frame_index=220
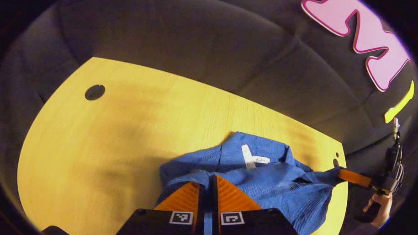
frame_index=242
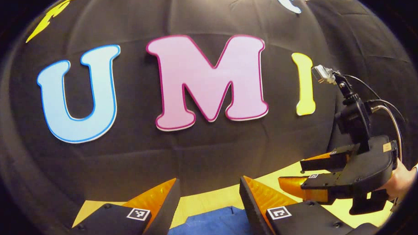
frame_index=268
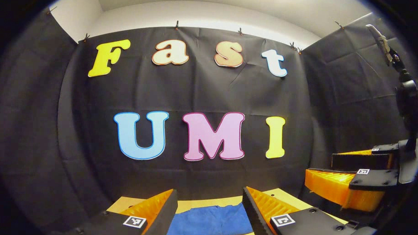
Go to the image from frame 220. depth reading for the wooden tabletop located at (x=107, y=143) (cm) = 23.7
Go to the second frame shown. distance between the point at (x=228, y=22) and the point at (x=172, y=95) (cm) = 34.6
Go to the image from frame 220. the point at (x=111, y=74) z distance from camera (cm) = 33.8
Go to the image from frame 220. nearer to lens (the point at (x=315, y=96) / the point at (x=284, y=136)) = point at (x=315, y=96)
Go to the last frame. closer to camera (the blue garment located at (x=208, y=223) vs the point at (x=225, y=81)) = blue garment located at (x=208, y=223)
